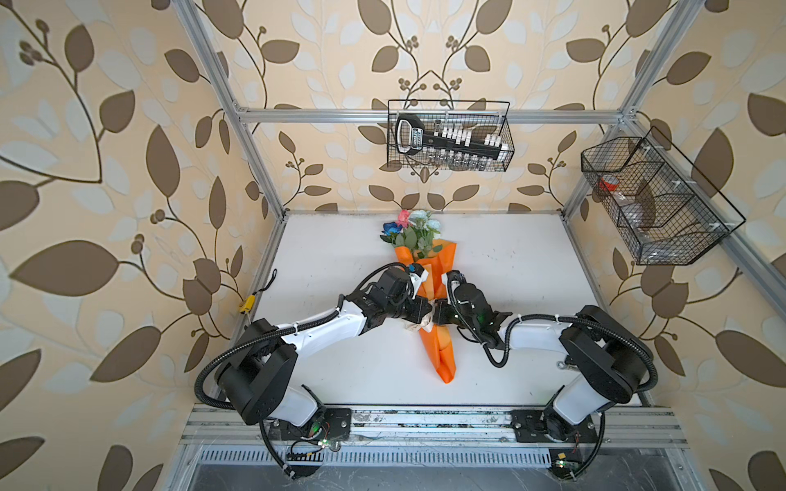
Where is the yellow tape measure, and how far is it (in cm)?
(248, 304), 99.1 cm
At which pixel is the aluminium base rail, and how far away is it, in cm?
(381, 438), 74.1 cm
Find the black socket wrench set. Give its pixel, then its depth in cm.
(450, 143), 85.7 cm
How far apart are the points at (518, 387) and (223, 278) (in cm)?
90.8
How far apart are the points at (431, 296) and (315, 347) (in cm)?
47.1
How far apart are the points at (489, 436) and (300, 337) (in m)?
0.56
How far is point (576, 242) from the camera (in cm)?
118.7
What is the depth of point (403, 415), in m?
0.77
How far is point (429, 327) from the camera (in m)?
0.83
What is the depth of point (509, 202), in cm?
122.9
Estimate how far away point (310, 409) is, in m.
0.63
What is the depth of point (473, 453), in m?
0.72
